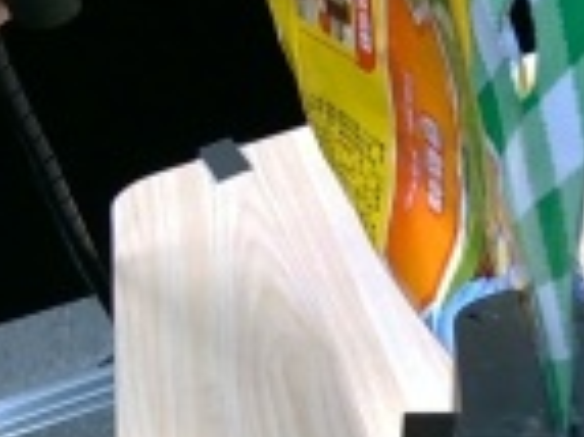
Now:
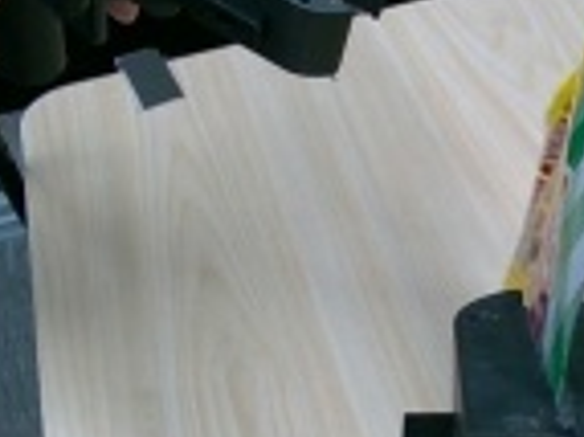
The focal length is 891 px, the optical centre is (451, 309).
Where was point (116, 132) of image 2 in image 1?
[193, 201]
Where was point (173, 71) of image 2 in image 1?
[244, 153]
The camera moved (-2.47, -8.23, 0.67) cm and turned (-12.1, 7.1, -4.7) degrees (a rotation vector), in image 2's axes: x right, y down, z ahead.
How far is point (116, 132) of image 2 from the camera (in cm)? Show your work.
Same point in image 1: (193, 201)
Lens distortion: small
With the camera's turn undone = (193, 201) rotated by (12.1, -7.1, 4.7) degrees = (69, -36)
Shift in y = -36 − 132 = -168 px
Pixels from centre = -36 − 309 = -345 px
Depth = (focal length × move down − pixels from centre × move ahead) ÷ shift = (891 × (-8.23) − (-345) × 0.67) ÷ (-168) = (-7332.93 − (-231.15)) ÷ (-168) = -7101.78 ÷ (-168) = 42.3 cm
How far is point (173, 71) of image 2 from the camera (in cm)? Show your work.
Same point in image 1: (244, 153)
Lens distortion: small
With the camera's turn undone = (244, 153) rotated by (12.1, -7.1, 4.7) degrees = (128, -86)
Shift in y = -86 − 71 = -157 px
Pixels from centre = -86 − 309 = -395 px
Depth = (focal length × move down − pixels from centre × move ahead) ÷ shift = (891 × (-8.23) − (-395) × 0.67) ÷ (-157) = (-7332.93 − (-264.65)) ÷ (-157) = -7068.28 ÷ (-157) = 45.0 cm
